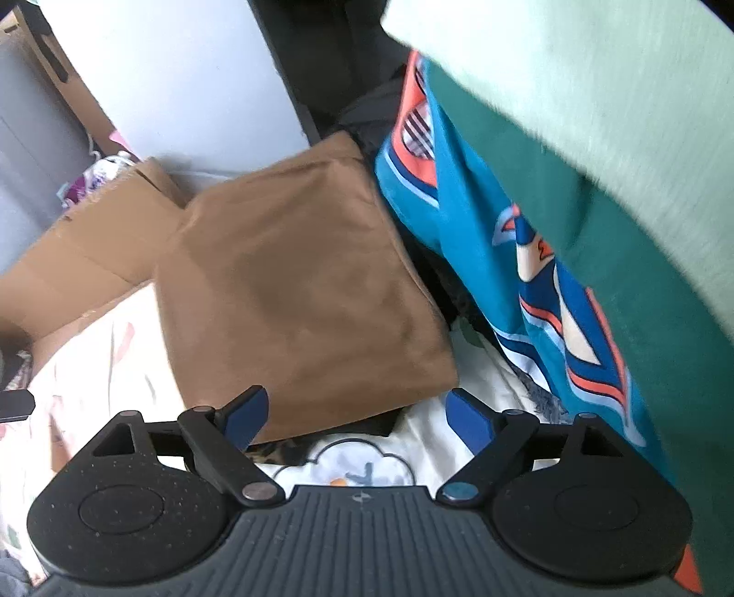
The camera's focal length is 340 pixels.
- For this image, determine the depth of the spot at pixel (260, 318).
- Maybe 30.2 cm.
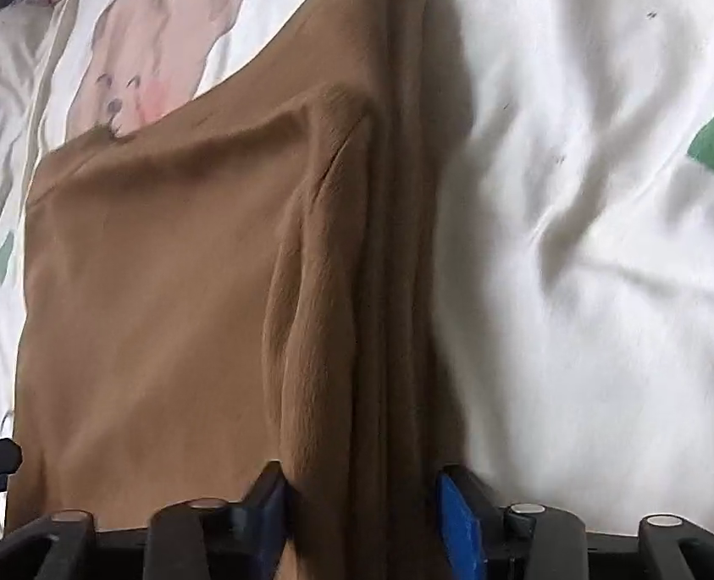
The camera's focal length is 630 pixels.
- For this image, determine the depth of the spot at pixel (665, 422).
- Maybe 12.7 cm.
